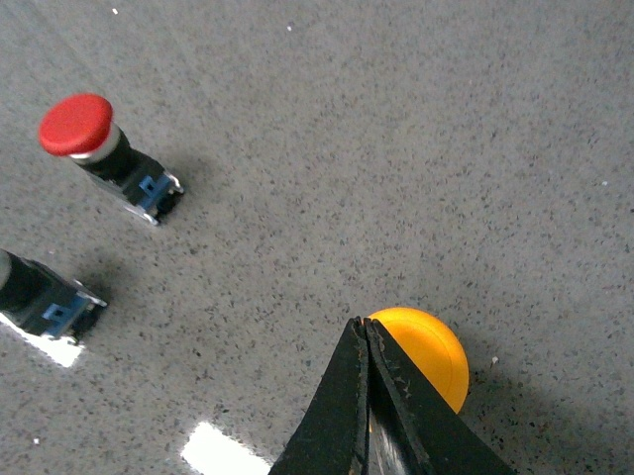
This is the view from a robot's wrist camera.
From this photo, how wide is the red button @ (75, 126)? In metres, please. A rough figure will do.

around 0.03 m

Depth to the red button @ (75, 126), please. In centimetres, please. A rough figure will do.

around 19 cm

